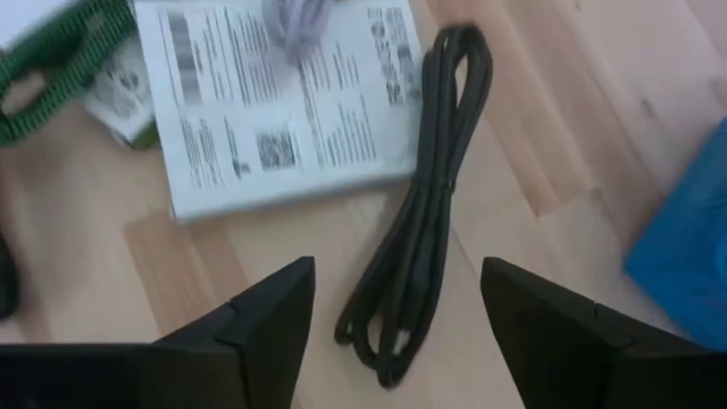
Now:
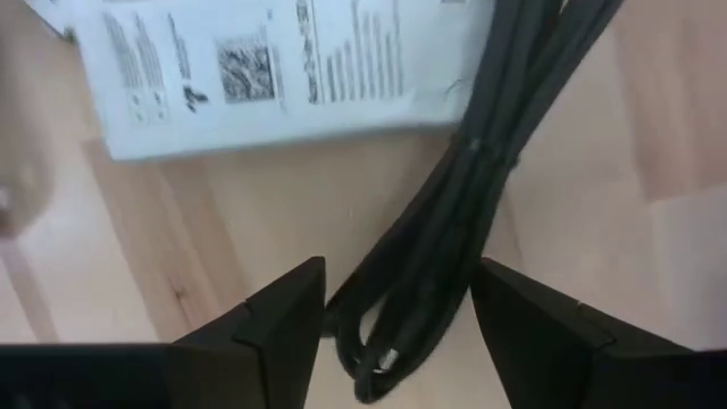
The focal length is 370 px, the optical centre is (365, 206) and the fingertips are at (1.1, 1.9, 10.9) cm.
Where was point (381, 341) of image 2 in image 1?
[391, 329]
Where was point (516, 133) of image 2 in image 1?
[450, 168]
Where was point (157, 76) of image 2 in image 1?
[212, 155]
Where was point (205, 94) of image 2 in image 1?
[247, 165]
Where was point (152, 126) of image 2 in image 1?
[208, 189]
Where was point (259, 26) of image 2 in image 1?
[283, 121]
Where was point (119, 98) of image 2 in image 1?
[185, 171]
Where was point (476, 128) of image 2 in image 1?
[427, 167]
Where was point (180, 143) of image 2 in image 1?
[227, 200]
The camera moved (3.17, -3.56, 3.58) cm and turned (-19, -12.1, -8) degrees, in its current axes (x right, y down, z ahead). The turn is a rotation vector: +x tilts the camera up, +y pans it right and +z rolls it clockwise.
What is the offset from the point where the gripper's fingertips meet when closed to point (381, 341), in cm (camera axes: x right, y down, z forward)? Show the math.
In image 1: (391, 329)
Lens distortion: small
Without the rotation = (391, 329) rotated by (19, 12.1, 8) degrees = (460, 212)
Disparity in y = 212 − 341 = -129 px
Pixels from centre = 212 − 206 = 6 px
Depth = (focal length × move down − pixels from centre × move ahead) / disparity = (370 × (-3.56) − 6 × 3.58) / (-129) = (-1317.2 − 21.48) / (-129) = -1338.68 / (-129) = 10.4 cm
Right of the camera = (x − centre x) × depth / focal length = (381 − 365) × 10.4 / 370 = 0.4 cm
Down from the camera = (y − centre y) × depth / focal length = (341 − 206) × 10.4 / 370 = 3.8 cm
Offset = (right, down, depth) − fingertips = (0.4, 3.8, 10.4) − (1.1, 1.9, 10.9) = (-0.7, 1.9, -0.5) cm
Between the fingers? maybe
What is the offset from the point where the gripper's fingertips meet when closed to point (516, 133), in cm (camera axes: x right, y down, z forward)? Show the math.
In image 1: (450, 168)
Lens distortion: small
Without the rotation = (450, 168) rotated by (19, 12.1, 8) degrees = (566, 47)
Disparity in y = 47 − 133 = -86 px
Pixels from centre = 47 − 206 = -159 px
Depth = (focal length × move down − pixels from centre × move ahead) / disparity = (370 × (-3.56) − (-159) × 3.58) / (-86) = (-1317.2 − (-569.22)) / (-86) = -747.98 / (-86) = 8.7 cm
Right of the camera = (x − centre x) × depth / focal length = (516 − 365) × 8.7 / 370 = 3.6 cm
Down from the camera = (y − centre y) × depth / focal length = (133 − 206) × 8.7 / 370 = -1.7 cm
Offset = (right, down, depth) − fingertips = (3.6, -1.7, 8.7) − (1.1, 1.9, 10.9) = (2.5, -3.6, -2.2) cm
Between the fingers? no
